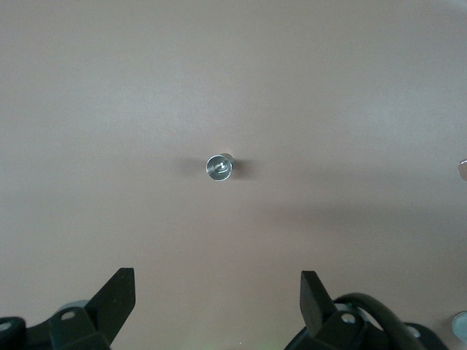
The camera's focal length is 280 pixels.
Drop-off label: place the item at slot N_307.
Measure the width of the object @ <218, 165> from the image. 5.8 cm
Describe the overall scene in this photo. A small, round, shiny metallic object sits on a plain, pale greyish-beige surface. Two black gripper fingers reach in from the bottom of the view, and parts of other small objects show at the right edge.
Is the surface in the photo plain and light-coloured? Yes, it is a plain, pale surface.
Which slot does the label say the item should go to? Slot N_307.
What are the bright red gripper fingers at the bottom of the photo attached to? The gripper fingers are black, not red.
Tell me how far into the scene the object @ <218, 165> sits, measured from the camera. 62.6 cm
